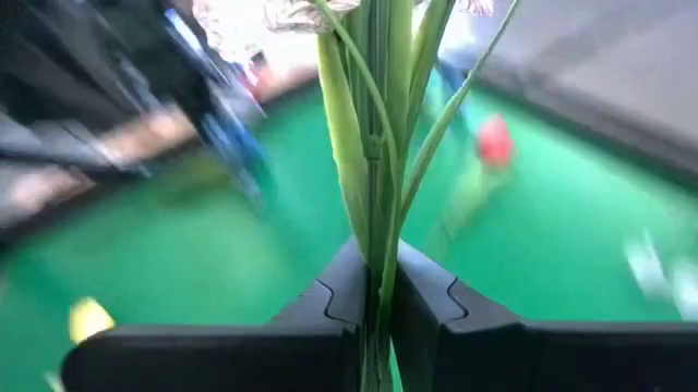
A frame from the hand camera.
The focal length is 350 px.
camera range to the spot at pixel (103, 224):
0.512m
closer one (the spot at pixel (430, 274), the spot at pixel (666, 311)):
The spot at pixel (430, 274)
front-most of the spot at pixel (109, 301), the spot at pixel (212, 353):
The spot at pixel (212, 353)
